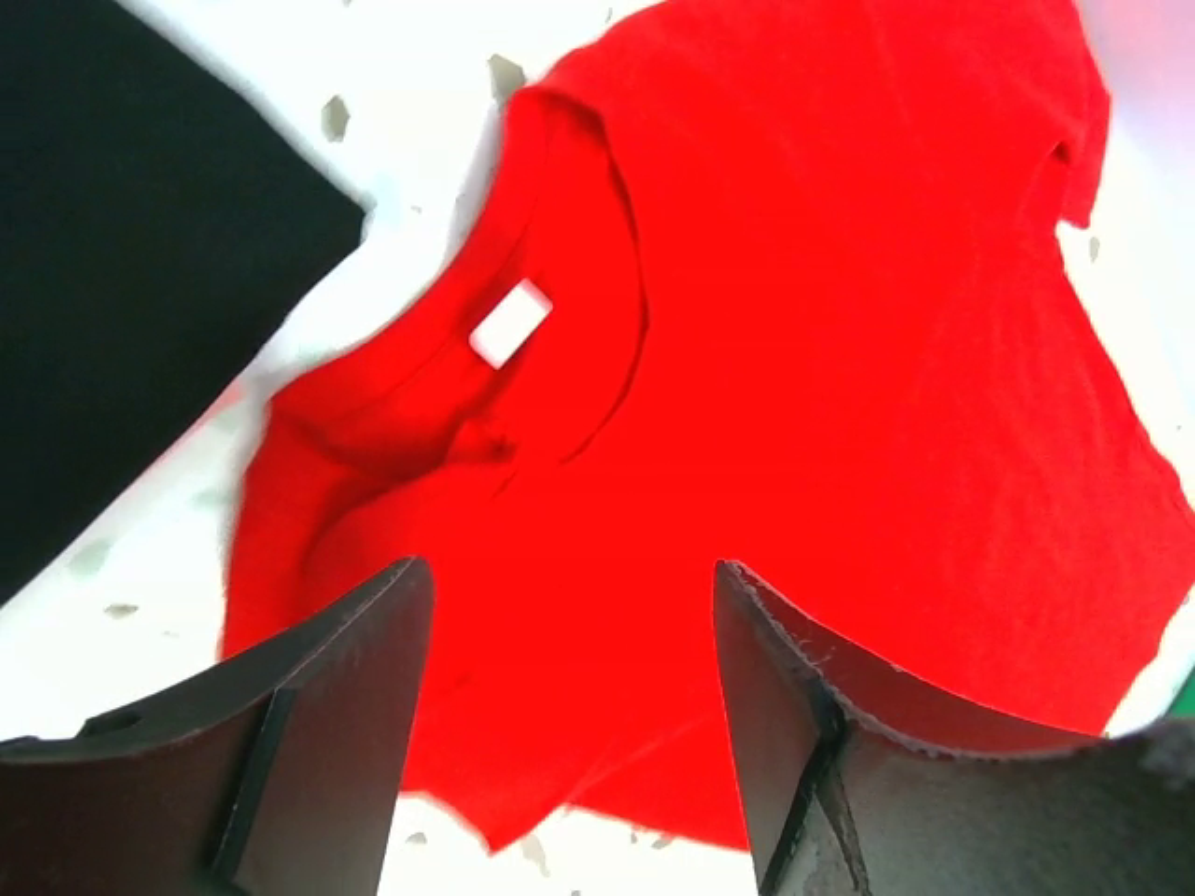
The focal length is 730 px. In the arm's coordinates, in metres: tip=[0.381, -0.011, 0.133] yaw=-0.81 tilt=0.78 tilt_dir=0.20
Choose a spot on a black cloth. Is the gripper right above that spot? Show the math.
Black cloth: pixel (168, 228)
Spot straight below the gripper: (422, 464)
Error right in the picture ≈ -0.067 m
Error up in the picture ≈ 0.069 m
Picture right, in the arm's axes = (cos(yaw), sin(yaw)) = (cos(-0.81), sin(-0.81)) = (0.689, -0.724)
Picture up, in the arm's axes = (-sin(yaw), cos(yaw)) = (0.724, 0.689)
Move = error right × picture right + error up × picture up = -0.067 × (0.689, -0.724) + 0.069 × (0.724, 0.689) = (0.004, 0.096) m
Target = tip + move = (0.381, -0.011) + (0.004, 0.096) = (0.385, 0.085) m
Distance to move = √(0.004² + 0.096²) = 0.096 m
Lined up (within 0.02 m)? 0.096 ≥ 0.02, so no
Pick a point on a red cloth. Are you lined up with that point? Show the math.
Red cloth: pixel (815, 364)
Spot straight below the gripper: (422, 464)
Error right in the picture ≈ 0.183 m
Error up in the picture ≈ 0.028 m
Picture right, in the arm's axes = (cos(yaw), sin(yaw)) = (cos(-0.81), sin(-0.81)) = (0.689, -0.724)
Picture up, in the arm's axes = (-sin(yaw), cos(yaw)) = (0.724, 0.689)
Move = error right × picture right + error up × picture up = 0.183 × (0.689, -0.724) + 0.028 × (0.724, 0.689) = (0.146, -0.113) m
Target = tip + move = (0.381, -0.011) + (0.146, -0.113) = (0.527, -0.124) m
Distance to move = √(0.146² + (-0.113)²) = 0.185 m
Lined up (within 0.02 m)? 0.185 ≥ 0.02, so no
